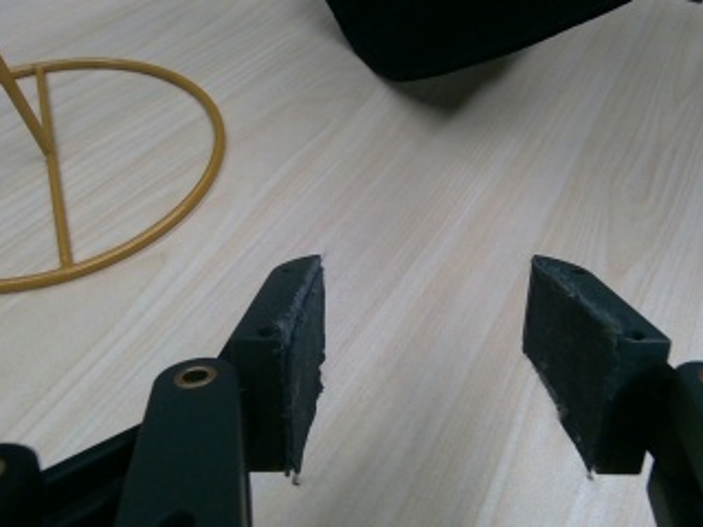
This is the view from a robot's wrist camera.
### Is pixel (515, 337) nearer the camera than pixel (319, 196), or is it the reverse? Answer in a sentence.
Of pixel (515, 337) and pixel (319, 196), the one in front from the camera's view is pixel (515, 337).

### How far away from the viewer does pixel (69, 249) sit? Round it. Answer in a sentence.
Pixel (69, 249) is at a depth of 21 cm.

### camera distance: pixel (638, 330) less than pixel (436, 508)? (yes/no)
Yes

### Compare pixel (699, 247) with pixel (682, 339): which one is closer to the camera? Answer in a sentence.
Between pixel (699, 247) and pixel (682, 339), the one closer to the camera is pixel (682, 339).

